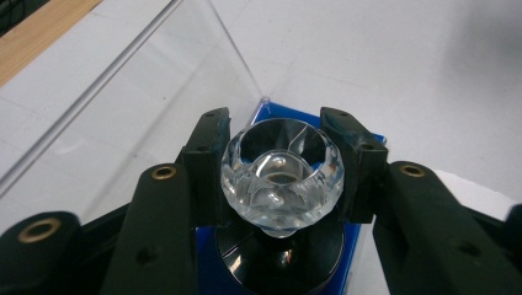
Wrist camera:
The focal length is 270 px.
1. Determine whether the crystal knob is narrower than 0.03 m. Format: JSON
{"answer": false}
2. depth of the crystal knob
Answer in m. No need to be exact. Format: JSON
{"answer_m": 0.10}
